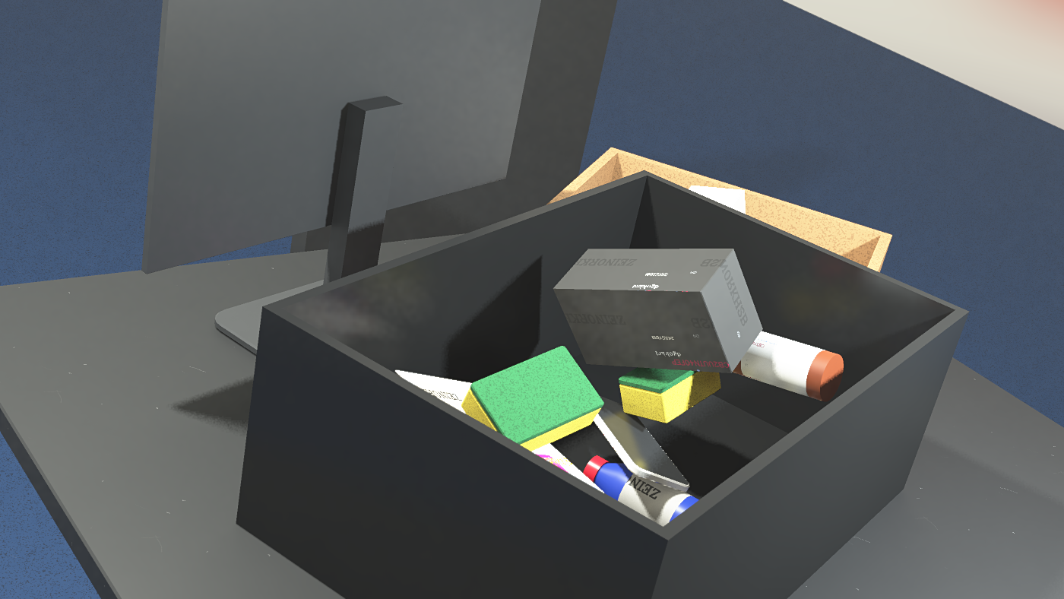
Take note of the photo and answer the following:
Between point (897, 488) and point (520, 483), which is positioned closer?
point (520, 483)

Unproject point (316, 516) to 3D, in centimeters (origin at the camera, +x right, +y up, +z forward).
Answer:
(-18.1, -18.3, 119.6)

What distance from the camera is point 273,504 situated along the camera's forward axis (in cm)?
122.5

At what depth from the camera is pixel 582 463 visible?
4.778ft

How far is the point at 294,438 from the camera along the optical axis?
118.7 centimetres

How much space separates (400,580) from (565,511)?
0.194 m

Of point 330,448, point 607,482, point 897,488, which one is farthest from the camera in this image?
point 897,488

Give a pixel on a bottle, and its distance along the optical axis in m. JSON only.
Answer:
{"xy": [793, 366], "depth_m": 1.368}

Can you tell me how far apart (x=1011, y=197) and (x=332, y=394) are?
14.520 feet

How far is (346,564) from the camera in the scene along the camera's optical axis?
1.190 meters

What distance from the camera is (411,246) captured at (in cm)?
185.0

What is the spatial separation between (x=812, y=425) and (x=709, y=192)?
71.6 centimetres

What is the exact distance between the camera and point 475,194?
9.634ft

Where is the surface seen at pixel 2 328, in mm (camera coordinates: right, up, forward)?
(-551, -30, 1480)

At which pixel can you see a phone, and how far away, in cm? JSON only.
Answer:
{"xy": [638, 446], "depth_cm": 137.4}

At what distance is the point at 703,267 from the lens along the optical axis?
1345mm

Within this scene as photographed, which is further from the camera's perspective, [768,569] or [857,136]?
[857,136]

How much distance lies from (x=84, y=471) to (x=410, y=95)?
20.76 inches

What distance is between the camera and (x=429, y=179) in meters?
1.625
